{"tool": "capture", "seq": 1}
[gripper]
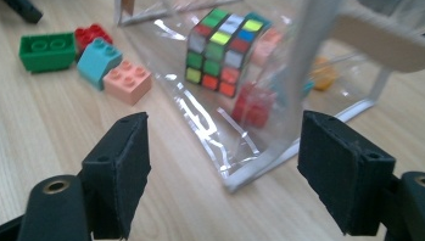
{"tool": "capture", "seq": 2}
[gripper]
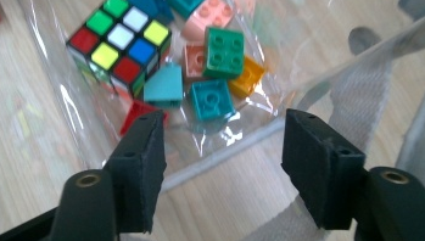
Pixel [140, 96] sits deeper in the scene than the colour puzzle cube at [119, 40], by 1.3 inches.
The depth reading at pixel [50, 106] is 8.7 inches.
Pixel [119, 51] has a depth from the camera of 7.3 inches.
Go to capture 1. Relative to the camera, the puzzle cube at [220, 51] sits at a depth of 9.1 inches.
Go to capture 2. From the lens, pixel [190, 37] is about 10.0 inches away.
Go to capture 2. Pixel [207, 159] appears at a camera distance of 9.6 inches.
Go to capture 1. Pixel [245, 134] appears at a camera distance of 9.6 inches.
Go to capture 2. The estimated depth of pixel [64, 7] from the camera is 9.4 inches.
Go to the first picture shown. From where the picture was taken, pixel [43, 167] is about 7.7 inches away.
